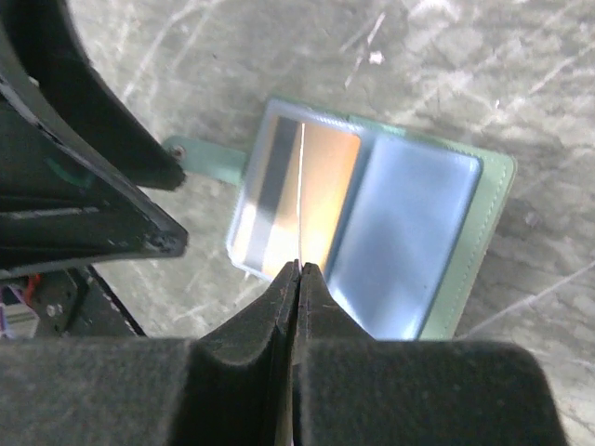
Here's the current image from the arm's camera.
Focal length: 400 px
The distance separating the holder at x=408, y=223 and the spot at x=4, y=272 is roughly 16.0 cm.
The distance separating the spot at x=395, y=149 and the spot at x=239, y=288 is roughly 14.2 cm.
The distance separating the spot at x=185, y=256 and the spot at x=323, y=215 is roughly 13.3 cm.
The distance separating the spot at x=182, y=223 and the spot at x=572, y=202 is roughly 24.0 cm.
